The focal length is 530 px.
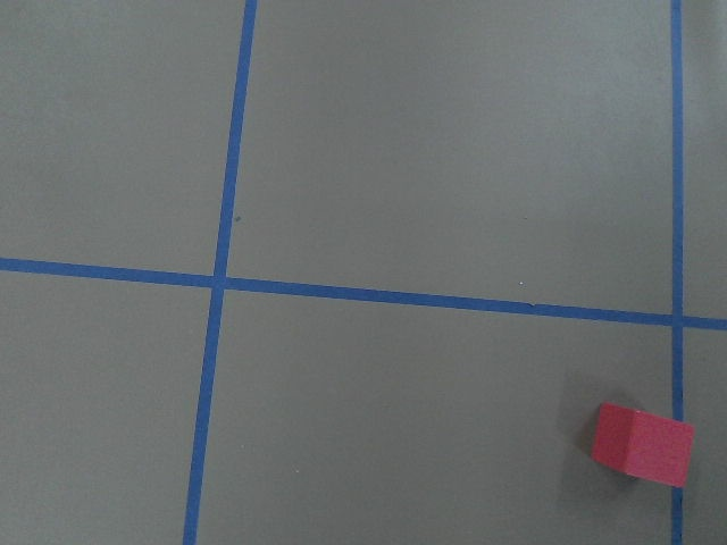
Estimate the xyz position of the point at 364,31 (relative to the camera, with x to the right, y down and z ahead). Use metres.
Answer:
(0.000, -0.219, 0.475)

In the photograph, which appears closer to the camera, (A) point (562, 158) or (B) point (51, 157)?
(B) point (51, 157)

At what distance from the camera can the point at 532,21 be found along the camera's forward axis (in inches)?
19.32

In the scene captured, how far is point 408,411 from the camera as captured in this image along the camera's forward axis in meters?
0.438

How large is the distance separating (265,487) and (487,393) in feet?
0.649

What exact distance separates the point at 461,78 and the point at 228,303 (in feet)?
0.942

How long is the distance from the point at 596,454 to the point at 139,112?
481 millimetres

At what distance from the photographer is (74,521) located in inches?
15.93

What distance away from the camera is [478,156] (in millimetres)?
470

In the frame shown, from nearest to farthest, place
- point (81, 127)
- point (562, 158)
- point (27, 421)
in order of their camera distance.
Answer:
point (27, 421)
point (81, 127)
point (562, 158)

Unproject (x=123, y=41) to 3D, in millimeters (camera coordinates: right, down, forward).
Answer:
(-207, -201, 454)

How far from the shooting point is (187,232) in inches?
17.29

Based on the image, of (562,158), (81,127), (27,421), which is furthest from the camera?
(562,158)

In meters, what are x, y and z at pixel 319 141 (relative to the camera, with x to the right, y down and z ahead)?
(-0.038, -0.116, 0.459)

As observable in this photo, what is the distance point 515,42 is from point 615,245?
0.208 m

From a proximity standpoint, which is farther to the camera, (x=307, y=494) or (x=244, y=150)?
(x=244, y=150)

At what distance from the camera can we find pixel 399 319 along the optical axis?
1.465 feet

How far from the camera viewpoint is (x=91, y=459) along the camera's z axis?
1.349 feet

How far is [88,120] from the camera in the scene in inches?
17.43

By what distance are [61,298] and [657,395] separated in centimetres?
50.7

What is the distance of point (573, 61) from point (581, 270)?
7.72 inches

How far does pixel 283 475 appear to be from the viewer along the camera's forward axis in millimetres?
423

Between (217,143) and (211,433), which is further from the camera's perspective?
(217,143)
